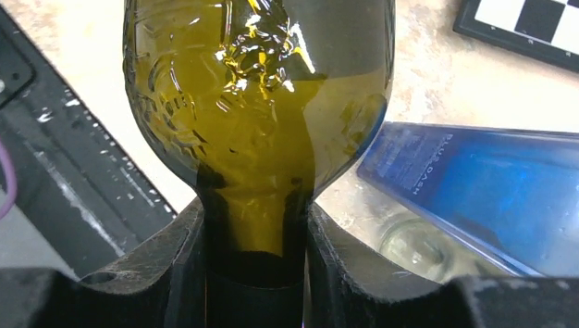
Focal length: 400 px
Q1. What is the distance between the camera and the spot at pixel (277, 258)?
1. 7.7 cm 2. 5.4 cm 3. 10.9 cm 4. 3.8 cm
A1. 3.

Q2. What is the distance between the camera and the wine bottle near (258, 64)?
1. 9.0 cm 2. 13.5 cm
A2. 1.

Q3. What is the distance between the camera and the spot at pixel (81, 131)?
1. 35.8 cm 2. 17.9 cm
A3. 1.

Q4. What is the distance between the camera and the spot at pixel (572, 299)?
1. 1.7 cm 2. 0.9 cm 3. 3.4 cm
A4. 3.

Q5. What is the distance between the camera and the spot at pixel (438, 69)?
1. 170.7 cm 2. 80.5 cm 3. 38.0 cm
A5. 3.

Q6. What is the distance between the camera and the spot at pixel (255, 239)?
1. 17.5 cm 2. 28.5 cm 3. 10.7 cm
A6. 3.

